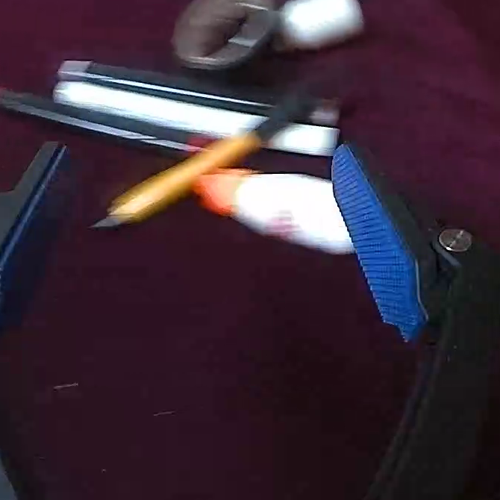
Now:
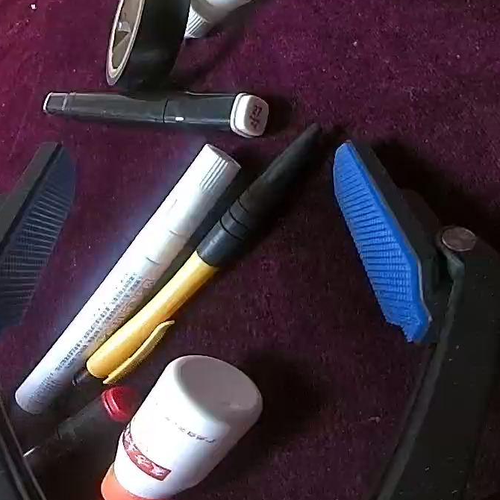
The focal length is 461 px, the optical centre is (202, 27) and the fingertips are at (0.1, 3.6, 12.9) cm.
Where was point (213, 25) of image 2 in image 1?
[276, 53]
